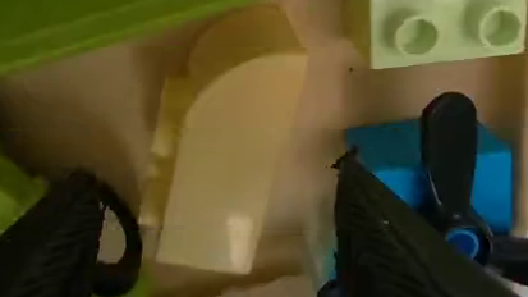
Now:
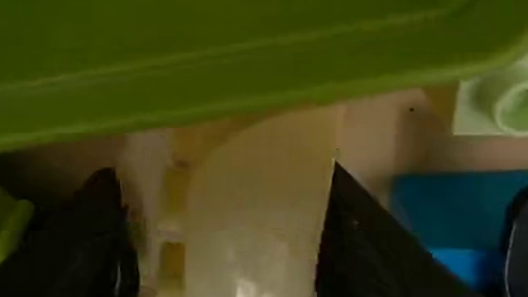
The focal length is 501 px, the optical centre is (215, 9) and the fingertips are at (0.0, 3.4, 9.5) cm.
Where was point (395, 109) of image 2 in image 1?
[338, 69]
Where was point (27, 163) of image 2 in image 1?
[37, 148]
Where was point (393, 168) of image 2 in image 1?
[342, 121]
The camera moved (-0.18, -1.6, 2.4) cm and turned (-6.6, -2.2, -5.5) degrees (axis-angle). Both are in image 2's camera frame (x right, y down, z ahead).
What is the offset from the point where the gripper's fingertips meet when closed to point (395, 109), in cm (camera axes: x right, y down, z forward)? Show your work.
In image 1: (338, 69)
Lens distortion: small
With the camera's turn undone = (338, 69) rotated by (6.6, 2.2, 5.5) degrees = (354, 24)
Parallax in y = 24 − 109 = -85 px
Pixels from centre = 24 − 9 = 15 px
Depth = (focal length × move down − pixels from centre × move ahead) ÷ parallax = (501 × (-1.6) − 15 × 2.4) ÷ (-85) = (-801.6 − 36) ÷ (-85) = -837.6 ÷ (-85) = 9.9 cm
Right of the camera = (x − centre x) × depth ÷ focal length = (395 − 215) × 9.9 ÷ 501 = 3.6 cm
Down from the camera = (y − centre y) × depth ÷ focal length = (109 − 9) × 9.9 ÷ 501 = 2.0 cm
Offset = (right, down, depth) − fingertips = (3.6, 2.0, 9.9) − (0.0, 3.4, 9.5) = (3.6, -1.4, 0.4) cm
Would closing now pinch that exact spot? maybe
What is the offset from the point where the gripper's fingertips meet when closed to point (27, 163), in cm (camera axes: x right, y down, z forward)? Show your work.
In image 1: (37, 148)
Lens distortion: small
With the camera's turn undone = (37, 148) rotated by (6.6, 2.2, 5.5) degrees = (53, 70)
Parallax in y = 70 − 163 = -93 px
Pixels from centre = 70 − 9 = 61 px
Depth = (focal length × move down − pixels from centre × move ahead) ÷ parallax = (501 × (-1.6) − 61 × 2.4) ÷ (-93) = (-801.6 − 146.4) ÷ (-93) = -948 ÷ (-93) = 10.2 cm
Right of the camera = (x − centre x) × depth ÷ focal length = (27 − 215) × 10.2 ÷ 501 = -3.8 cm
Down from the camera = (y − centre y) × depth ÷ focal length = (163 − 9) × 10.2 ÷ 501 = 3.1 cm
Offset = (right, down, depth) − fingertips = (-3.8, 3.1, 10.2) − (0.0, 3.4, 9.5) = (-3.8, -0.3, 0.7) cm
Would closing now pinch that exact spot? maybe
